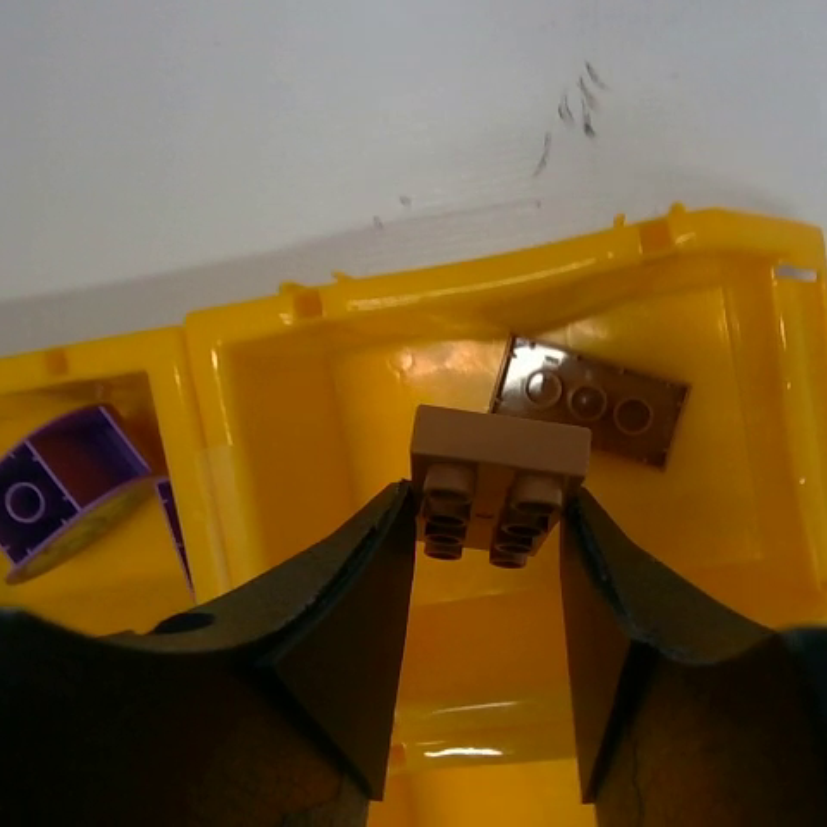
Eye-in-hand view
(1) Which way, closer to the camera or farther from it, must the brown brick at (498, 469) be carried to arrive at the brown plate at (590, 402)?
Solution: Farther
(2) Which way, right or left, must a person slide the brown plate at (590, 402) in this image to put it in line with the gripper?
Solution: Left
